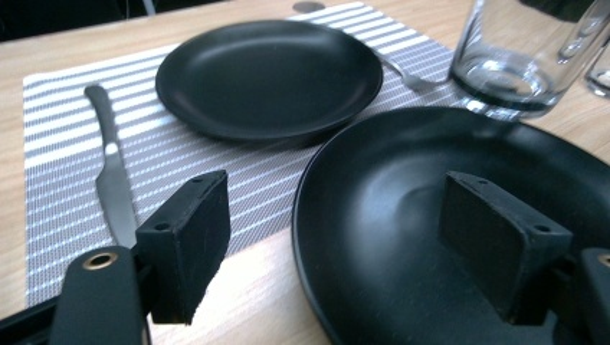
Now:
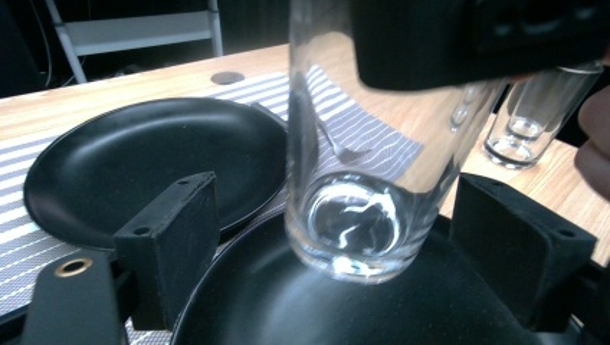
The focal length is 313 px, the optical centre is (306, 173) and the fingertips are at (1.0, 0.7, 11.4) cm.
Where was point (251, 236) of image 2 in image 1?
[352, 131]
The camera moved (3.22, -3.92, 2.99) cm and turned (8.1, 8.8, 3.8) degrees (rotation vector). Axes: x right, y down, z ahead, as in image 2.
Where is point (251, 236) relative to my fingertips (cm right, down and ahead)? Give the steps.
Same point in image 1: (352, 131)
Lens distortion: small
Corrected for the turn = (352, 131) rotated by (-8.1, -8.8, -3.8) degrees = (302, 174)
Parallax in y = 174 − 236 = -62 px
Pixels from centre = 174 − 173 = 1 px
Depth = (focal length × move down − pixels from centre × move ahead) / parallax = (313 × (-3.92) − 1 × 2.99) / (-62) = (-1226.96 − 2.99) / (-62) = -1229.95 / (-62) = 19.8 cm
Right of the camera = (x − centre x) × depth / focal length = (251 − 306) × 19.8 / 313 = -3.5 cm
Down from the camera = (y − centre y) × depth / focal length = (236 − 173) × 19.8 / 313 = 4.0 cm
Offset = (right, down, depth) − fingertips = (-3.5, 4.0, 19.8) − (1.0, 0.7, 11.4) = (-4.5, 3.3, 8.4) cm
Between the fingers? no
